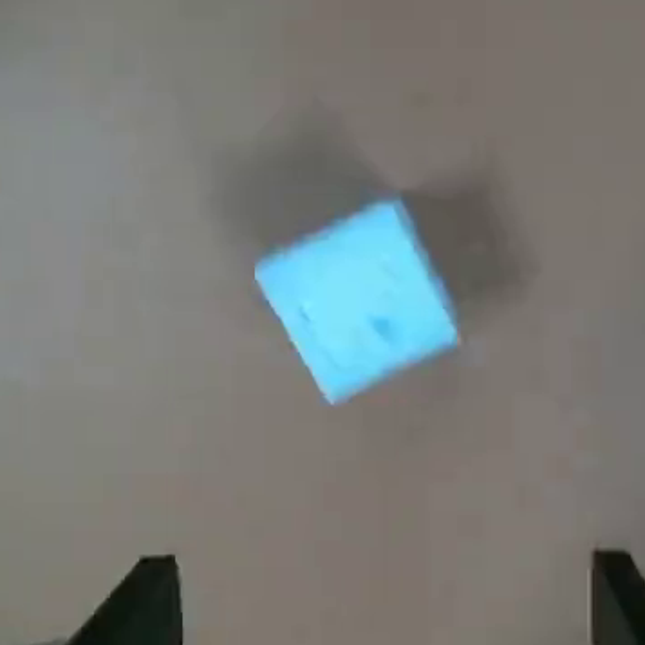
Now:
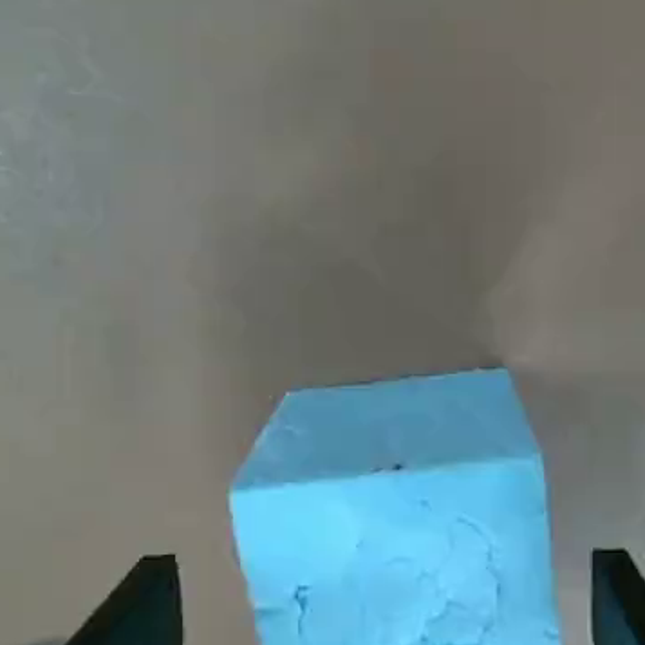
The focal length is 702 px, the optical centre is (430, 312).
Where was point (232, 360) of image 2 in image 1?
[256, 246]
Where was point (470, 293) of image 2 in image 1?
[372, 165]
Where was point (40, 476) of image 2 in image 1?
[175, 346]
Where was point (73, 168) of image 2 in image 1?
[140, 168]
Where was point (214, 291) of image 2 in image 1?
[234, 210]
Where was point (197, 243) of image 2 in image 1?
[217, 186]
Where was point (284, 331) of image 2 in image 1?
[279, 220]
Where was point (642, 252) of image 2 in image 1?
[458, 110]
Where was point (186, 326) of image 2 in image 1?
[226, 234]
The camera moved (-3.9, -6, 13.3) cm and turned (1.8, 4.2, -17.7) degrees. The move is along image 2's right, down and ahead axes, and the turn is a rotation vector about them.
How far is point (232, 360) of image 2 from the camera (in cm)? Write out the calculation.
In image 1: (256, 246)
Lens distortion: small
Corrected for the turn = (256, 246) rotated by (-1.8, -4.2, 17.7) degrees = (227, 208)
Shift in y = 208 − 360 = -152 px
Pixels from centre = 208 − 312 = -104 px
Depth = (focal length × move down − pixels from centre × move ahead) / shift = (702 × (-6) − (-104) × 13.3) / (-152) = (-4212 − (-1383.2)) / (-152) = -2828.8 / (-152) = 18.6 cm
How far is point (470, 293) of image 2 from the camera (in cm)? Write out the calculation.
In image 1: (372, 165)
Lens distortion: small
Corrected for the turn = (372, 165) rotated by (-1.8, -4.2, 17.7) degrees = (365, 168)
Shift in y = 168 − 293 = -125 px
Pixels from centre = 168 − 312 = -144 px
Depth = (focal length × move down − pixels from centre × move ahead) / shift = (702 × (-6) − (-144) × 13.3) / (-125) = (-4212 − (-1915.2)) / (-125) = -2296.8 / (-125) = 18.4 cm
